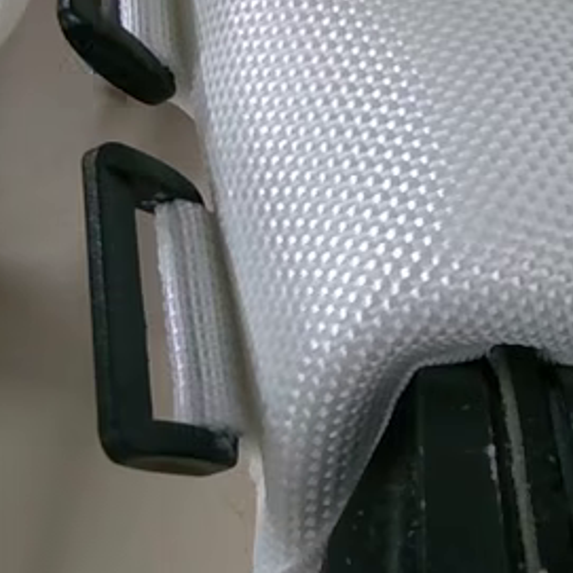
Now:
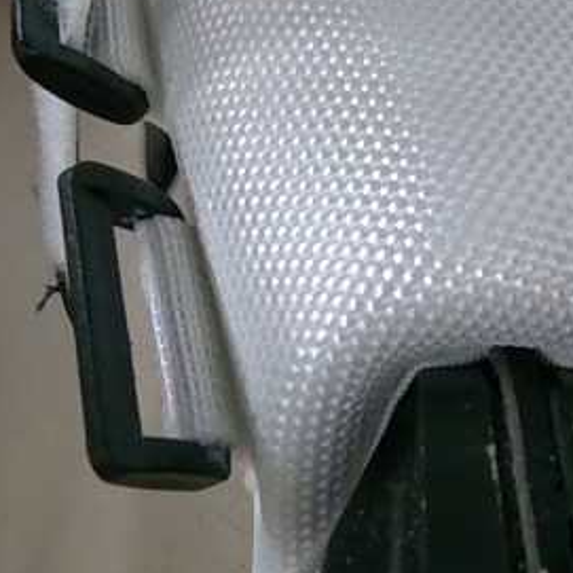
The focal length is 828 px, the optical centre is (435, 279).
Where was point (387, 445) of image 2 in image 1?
on the gripper
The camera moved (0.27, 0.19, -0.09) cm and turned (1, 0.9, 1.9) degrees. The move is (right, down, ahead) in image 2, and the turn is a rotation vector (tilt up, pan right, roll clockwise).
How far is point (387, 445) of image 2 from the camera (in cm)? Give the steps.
Same point in image 1: it moves with the camera, so can't triangulate
Depth by eye ≈ 6.6 cm
